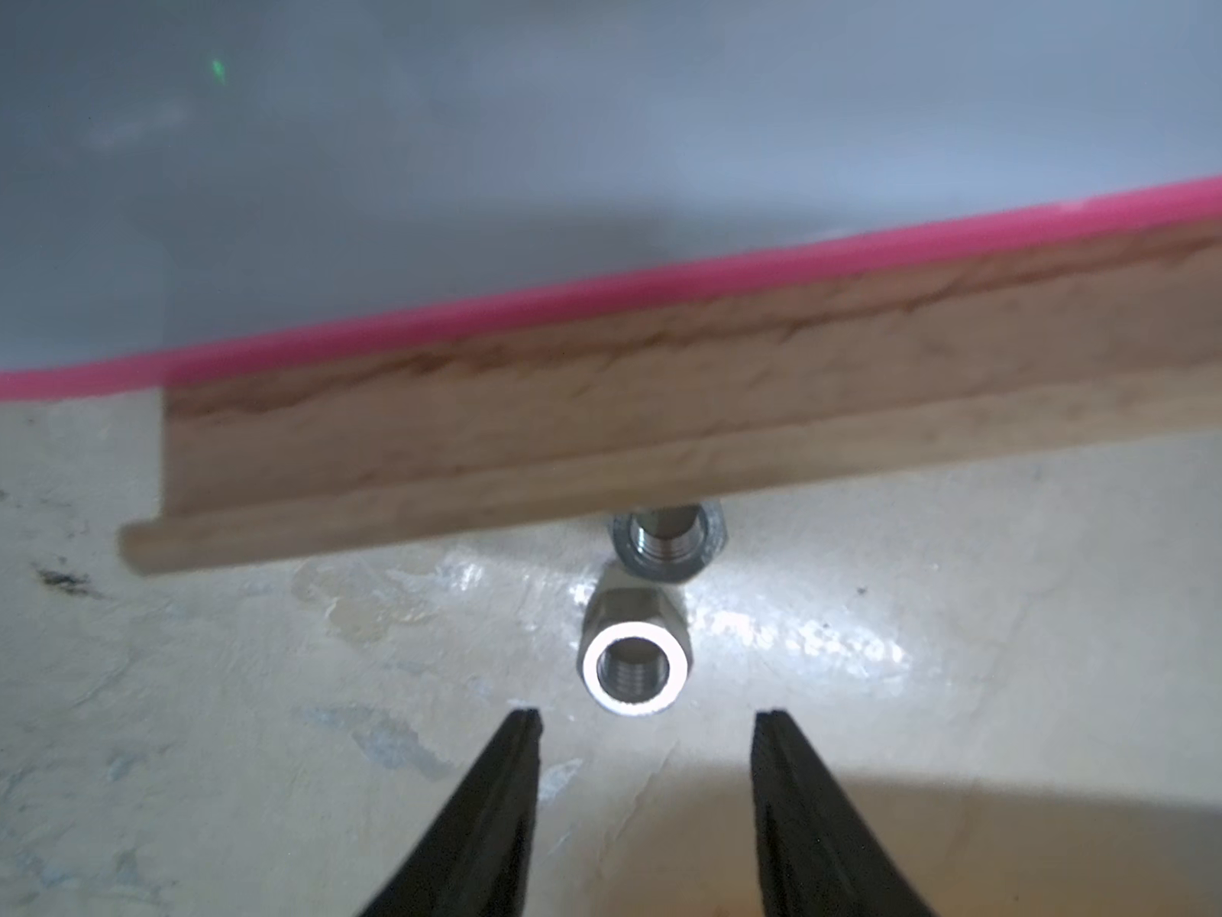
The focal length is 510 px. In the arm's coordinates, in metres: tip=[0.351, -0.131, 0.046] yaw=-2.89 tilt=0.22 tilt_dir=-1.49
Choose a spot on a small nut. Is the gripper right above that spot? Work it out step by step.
Small nut: at (668, 542)
Where the gripper would land: (651, 649)
Error right in the picture ≈ 0.004 m
Error up in the picture ≈ 0.026 m
Picture right, in the arm's axes = (cos(yaw), sin(yaw)) = (cos(-2.89), sin(-2.89)) = (-0.969, -0.249)
Picture up, in the arm's axes = (-sin(yaw), cos(yaw)) = (0.249, -0.969)
Move = error right * picture right + error up * picture up = 0.004 * (-0.969, -0.249) + 0.026 * (0.249, -0.969) = (0.003, -0.026) m
New position = tip + move = (0.351, -0.131) + (0.003, -0.026) = (0.354, -0.157) m
Distance to move = sqrt(0.003^2 + (-0.026)^2) = 0.026 m
Lined up (within 0.02 m)? 0.026 >= 0.02, so no
